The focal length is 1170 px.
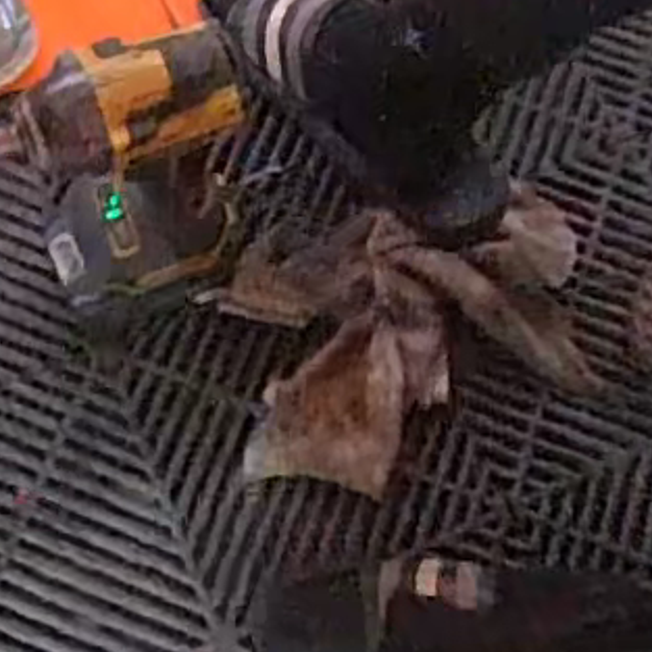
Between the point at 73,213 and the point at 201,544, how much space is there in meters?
0.220

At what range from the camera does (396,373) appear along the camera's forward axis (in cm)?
75.7

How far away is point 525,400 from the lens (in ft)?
2.564

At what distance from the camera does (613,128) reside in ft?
2.801

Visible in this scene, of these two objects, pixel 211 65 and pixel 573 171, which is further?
pixel 573 171

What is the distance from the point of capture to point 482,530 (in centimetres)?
75.1

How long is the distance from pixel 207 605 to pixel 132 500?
7.9 centimetres

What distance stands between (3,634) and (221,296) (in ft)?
0.810

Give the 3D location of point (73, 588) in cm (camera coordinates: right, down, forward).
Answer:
(-15.4, 15.9, 71.8)

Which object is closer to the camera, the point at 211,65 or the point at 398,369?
the point at 211,65

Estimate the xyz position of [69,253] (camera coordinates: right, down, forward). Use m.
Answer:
(-0.159, -0.045, 0.718)

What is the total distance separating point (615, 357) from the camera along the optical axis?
31.51 inches

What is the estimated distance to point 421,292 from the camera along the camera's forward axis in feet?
2.537

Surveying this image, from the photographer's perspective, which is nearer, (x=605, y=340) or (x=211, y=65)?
(x=211, y=65)

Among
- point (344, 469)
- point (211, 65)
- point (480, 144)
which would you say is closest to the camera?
point (211, 65)

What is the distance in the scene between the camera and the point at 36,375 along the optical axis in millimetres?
757

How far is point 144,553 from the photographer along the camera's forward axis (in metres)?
0.728

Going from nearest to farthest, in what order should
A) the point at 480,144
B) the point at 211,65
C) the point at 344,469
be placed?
the point at 211,65, the point at 344,469, the point at 480,144

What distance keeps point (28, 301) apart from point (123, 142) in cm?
25.7

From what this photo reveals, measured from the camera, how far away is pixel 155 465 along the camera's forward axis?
0.742 meters

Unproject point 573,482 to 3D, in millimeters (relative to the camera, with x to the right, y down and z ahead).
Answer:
(159, 100, 770)

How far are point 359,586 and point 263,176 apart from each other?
276 mm

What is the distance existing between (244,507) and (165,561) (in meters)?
0.058
